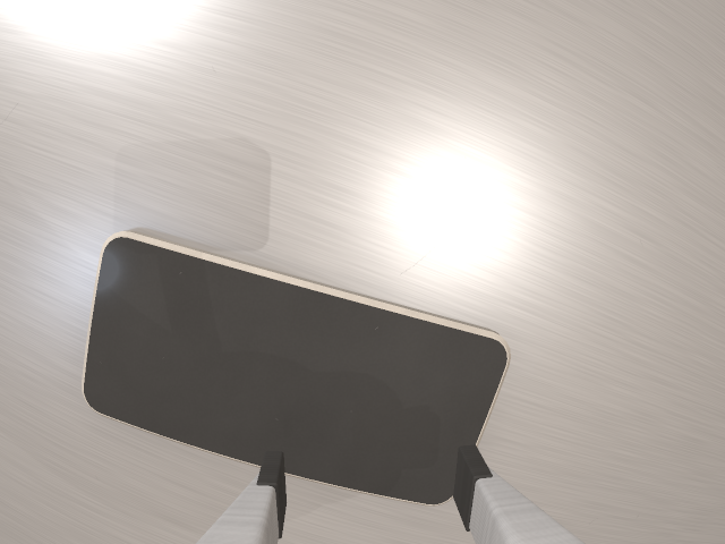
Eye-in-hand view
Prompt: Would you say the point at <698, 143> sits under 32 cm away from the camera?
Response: yes

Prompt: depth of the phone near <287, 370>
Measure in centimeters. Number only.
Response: 16.7

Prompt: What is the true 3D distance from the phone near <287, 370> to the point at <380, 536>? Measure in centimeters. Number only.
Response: 8.8

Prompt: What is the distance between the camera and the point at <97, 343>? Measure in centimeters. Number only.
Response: 16.3

